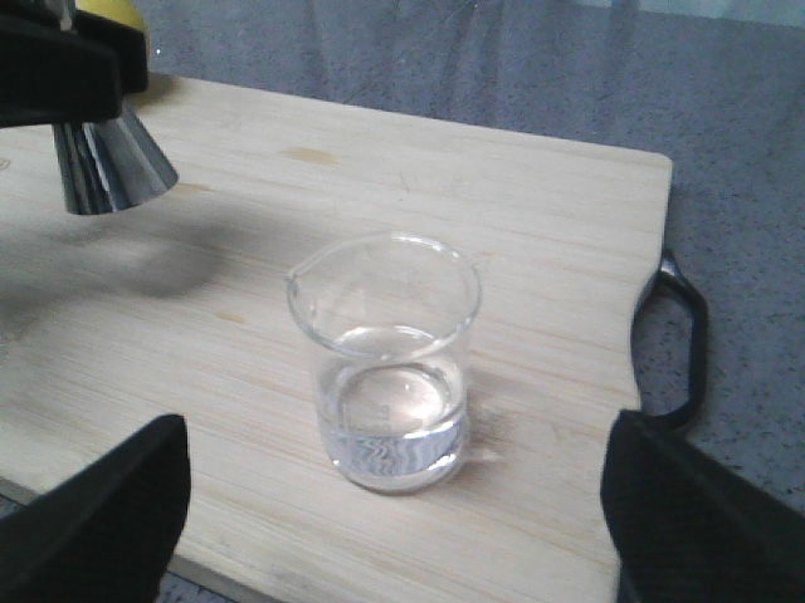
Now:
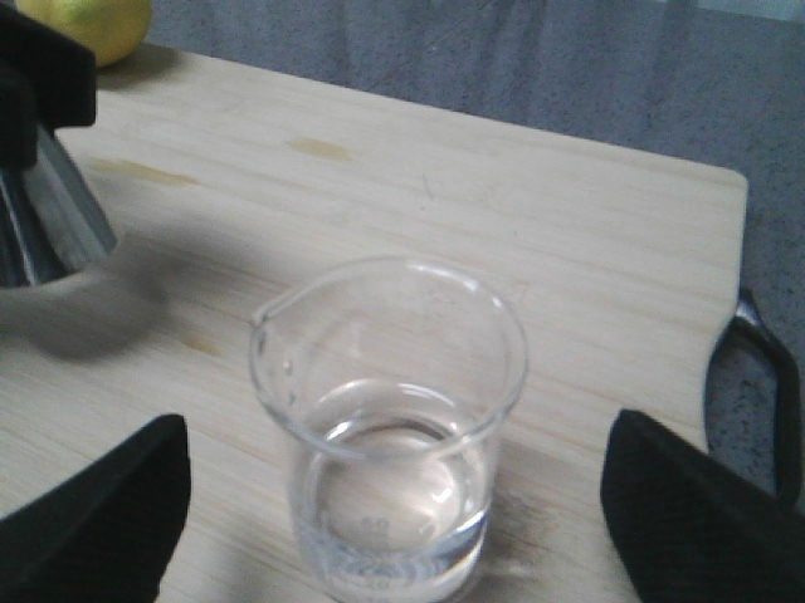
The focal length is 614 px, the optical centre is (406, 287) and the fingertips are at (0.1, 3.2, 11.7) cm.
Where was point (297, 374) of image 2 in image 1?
[320, 316]
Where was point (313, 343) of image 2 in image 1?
[329, 296]
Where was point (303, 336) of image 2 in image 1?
[321, 290]
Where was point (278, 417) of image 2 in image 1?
[314, 337]
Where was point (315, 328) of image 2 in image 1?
[328, 286]
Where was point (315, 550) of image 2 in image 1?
[338, 446]
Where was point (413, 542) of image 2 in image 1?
[409, 431]
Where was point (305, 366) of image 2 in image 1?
[323, 312]
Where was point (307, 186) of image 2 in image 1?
[302, 187]
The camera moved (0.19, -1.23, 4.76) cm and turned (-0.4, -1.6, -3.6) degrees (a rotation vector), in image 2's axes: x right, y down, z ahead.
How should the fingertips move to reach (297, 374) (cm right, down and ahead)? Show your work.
Match in image 1: (320, 316)
Lens distortion: small
Without the rotation = (320, 316) rotated by (0.4, 1.6, 3.6) degrees = (336, 307)
Disparity in y = 307 - 374 = -67 px
Pixels from centre = 307 - 287 = 20 px
Depth = (focal length * move down - pixels from centre * move ahead) / disparity = (614 * (-1.23) - 20 * 4.76) / (-67) = (-755.22 - 95.2) / (-67) = -850.42 / (-67) = 12.7 cm
Right of the camera = (x - centre x) * depth / focal length = (297 - 406) * 12.7 / 614 = -2.3 cm
Down from the camera = (y - centre y) * depth / focal length = (374 - 287) * 12.7 / 614 = 1.8 cm
From the fingertips = (right, down, depth) - fingertips = (-2.3, 1.8, 12.7) - (0.1, 3.2, 11.7) = (-2.4, -1.4, 1.0) cm
Would the fingertips close on that exact spot? maybe
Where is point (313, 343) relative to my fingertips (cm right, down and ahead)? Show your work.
Match in image 1: (329, 296)
Lens distortion: small
Without the rotation = (329, 296) rotated by (0.4, 1.6, 3.6) degrees = (346, 287)
Disparity in y = 287 - 343 = -56 px
Pixels from centre = 287 - 287 = 0 px
Depth = (focal length * move down - pixels from centre * move ahead) / disparity = (614 * (-1.23) - 0 * 4.76) / (-56) = (-755.22 - 0) / (-56) = -755.22 / (-56) = 13.5 cm
Right of the camera = (x - centre x) * depth / focal length = (313 - 406) * 13.5 / 614 = -2.0 cm
Down from the camera = (y - centre y) * depth / focal length = (343 - 287) * 13.5 / 614 = 1.2 cm
From the fingertips = (right, down, depth) - fingertips = (-2.0, 1.2, 13.5) - (0.1, 3.2, 11.7) = (-2.1, -2.0, 1.8) cm
Would the fingertips close on that exact spot? no
